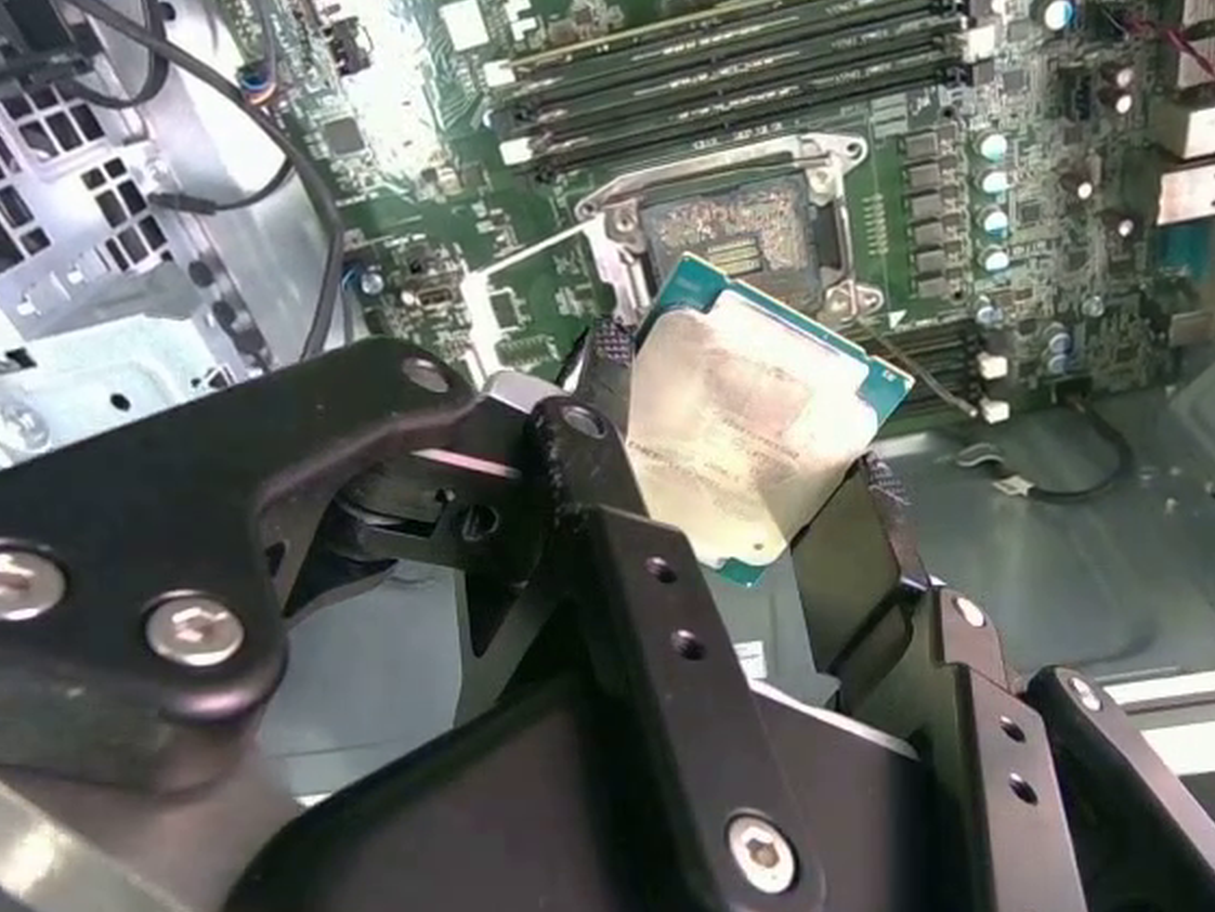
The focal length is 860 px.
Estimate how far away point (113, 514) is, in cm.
6.5
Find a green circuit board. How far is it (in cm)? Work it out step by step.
Location: (468, 102)
Edge pixels: (336, 187), (1168, 187)
Size in the image = 1168 - 336 = 832 px
Physical size: about 27.8 cm
Distance from the camera = focal length * physical size / size in the image = 860 * 27.8 / 832 = 28.7 cm
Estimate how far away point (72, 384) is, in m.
0.257
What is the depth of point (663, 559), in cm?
8.9
